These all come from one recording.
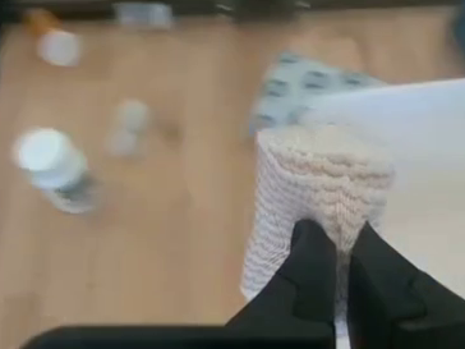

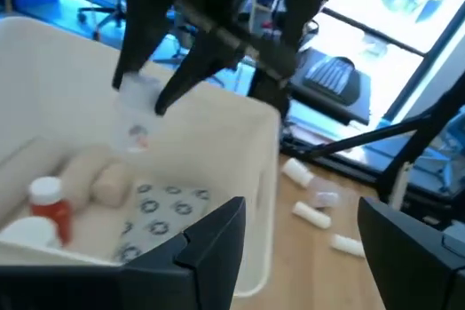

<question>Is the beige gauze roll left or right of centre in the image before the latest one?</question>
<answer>right</answer>
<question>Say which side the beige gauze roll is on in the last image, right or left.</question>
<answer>left</answer>
